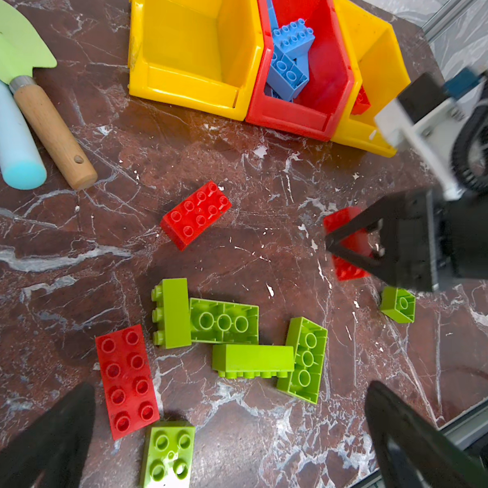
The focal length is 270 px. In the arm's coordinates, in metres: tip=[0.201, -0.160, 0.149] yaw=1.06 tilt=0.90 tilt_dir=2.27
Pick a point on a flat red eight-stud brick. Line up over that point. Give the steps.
Flat red eight-stud brick: at (127, 380)
Spot straight below the gripper: (152, 374)
Offset right in the picture ≈ -0.020 m
Offset up in the picture ≈ -0.002 m
Picture right, in the arm's axes = (cos(yaw), sin(yaw)) = (cos(1.06), sin(1.06)) = (0.489, 0.872)
Picture up, in the arm's axes = (-sin(yaw), cos(yaw)) = (-0.872, 0.489)
Move = offset right * picture right + offset up * picture up = -0.020 * (0.489, 0.872) + (-0.002) * (-0.872, 0.489) = (-0.008, -0.018) m
Target = tip + move = (0.201, -0.160) + (-0.008, -0.018) = (0.193, -0.178) m
Distance to move = sqrt((-0.008)^2 + (-0.018)^2) = 0.01970 m
Lined up before moving (within 0.02 m)? 0.01970 < 0.02, so yes
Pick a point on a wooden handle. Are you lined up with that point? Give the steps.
Wooden handle: at (55, 133)
Spot straight below the gripper: (152, 374)
Offset right in the picture ≈ -0.094 m
Offset up in the picture ≈ 0.166 m
Picture right, in the arm's axes = (cos(yaw), sin(yaw)) = (cos(1.06), sin(1.06)) = (0.489, 0.872)
Picture up, in the arm's axes = (-sin(yaw), cos(yaw)) = (-0.872, 0.489)
Move = offset right * picture right + offset up * picture up = -0.094 * (0.489, 0.872) + 0.166 * (-0.872, 0.489) = (-0.191, -0.001) m
Target = tip + move = (0.201, -0.160) + (-0.191, -0.001) = (0.010, -0.161) m
Distance to move = sqrt((-0.191)^2 + (-0.001)^2) = 0.191 m
Lined up (within 0.02 m)? 0.191 >= 0.02, so no
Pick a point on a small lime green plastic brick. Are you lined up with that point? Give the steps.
Small lime green plastic brick: at (398, 304)
Spot straight below the gripper: (152, 374)
Offset right in the picture ≈ 0.275 m
Offset up in the picture ≈ 0.064 m
Picture right, in the arm's axes = (cos(yaw), sin(yaw)) = (cos(1.06), sin(1.06)) = (0.489, 0.872)
Picture up, in the arm's axes = (-sin(yaw), cos(yaw)) = (-0.872, 0.489)
Move = offset right * picture right + offset up * picture up = 0.275 * (0.489, 0.872) + 0.064 * (-0.872, 0.489) = (0.079, 0.271) m
Target = tip + move = (0.201, -0.160) + (0.079, 0.271) = (0.280, 0.111) m
Distance to move = sqrt(0.079^2 + 0.271^2) = 0.282 m
Lined up (within 0.02 m)? 0.282 >= 0.02, so no
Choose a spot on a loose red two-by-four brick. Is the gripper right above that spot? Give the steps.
Loose red two-by-four brick: at (195, 214)
Spot straight below the gripper: (152, 374)
Offset right in the picture ≈ 0.024 m
Offset up in the picture ≈ 0.127 m
Picture right, in the arm's axes = (cos(yaw), sin(yaw)) = (cos(1.06), sin(1.06)) = (0.489, 0.872)
Picture up, in the arm's axes = (-sin(yaw), cos(yaw)) = (-0.872, 0.489)
Move = offset right * picture right + offset up * picture up = 0.024 * (0.489, 0.872) + 0.127 * (-0.872, 0.489) = (-0.099, 0.083) m
Target = tip + move = (0.201, -0.160) + (-0.099, 0.083) = (0.102, -0.077) m
Distance to move = sqrt((-0.099)^2 + 0.083^2) = 0.129 m
Lined up (within 0.02 m)? 0.129 >= 0.02, so no
